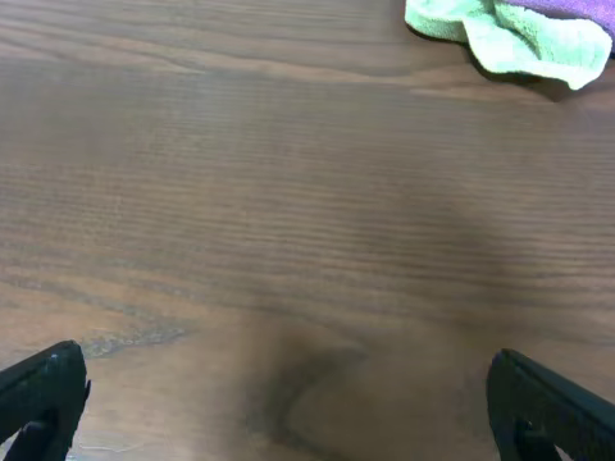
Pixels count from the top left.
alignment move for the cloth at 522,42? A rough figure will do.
Slide 15 centimeters right and 7 centimeters up.

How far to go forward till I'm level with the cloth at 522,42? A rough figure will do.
Approx. 22 centimeters.

